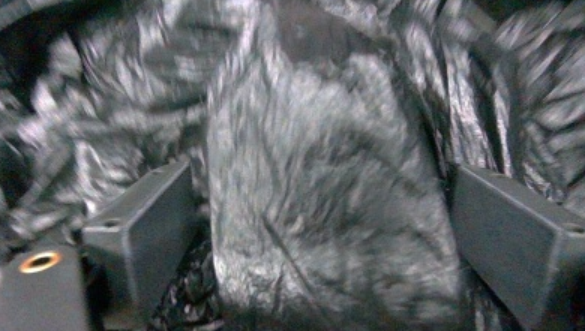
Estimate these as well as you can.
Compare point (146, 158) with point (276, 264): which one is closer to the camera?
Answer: point (276, 264)
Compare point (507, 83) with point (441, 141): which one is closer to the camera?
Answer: point (441, 141)
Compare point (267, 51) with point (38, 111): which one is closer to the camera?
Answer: point (267, 51)
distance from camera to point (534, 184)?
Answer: 0.097 metres
